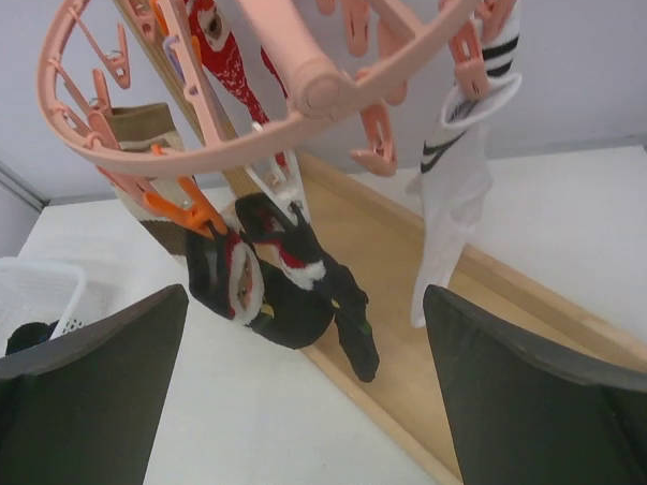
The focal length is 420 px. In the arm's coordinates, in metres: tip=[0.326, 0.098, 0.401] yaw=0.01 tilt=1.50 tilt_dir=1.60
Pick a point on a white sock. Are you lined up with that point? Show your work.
White sock: at (454, 199)
Where the gripper would land if lowered straight down: (405, 460)
Gap right in the picture ≈ 0.083 m
Gap up in the picture ≈ 0.162 m
Picture right, in the arm's axes = (cos(yaw), sin(yaw)) = (cos(0.01), sin(0.01)) = (1.000, 0.010)
Picture up, in the arm's axes = (-sin(yaw), cos(yaw)) = (-0.010, 1.000)
Move = gap right · picture right + gap up · picture up = 0.083 · (1.000, 0.010) + 0.162 · (-0.010, 1.000) = (0.081, 0.163) m
Goal = tip + move = (0.326, 0.098) + (0.081, 0.163) = (0.407, 0.261) m
Distance to move = √(0.081² + 0.163²) = 0.182 m
Lined up (within 0.02 m)? 0.182 ≥ 0.02, so no
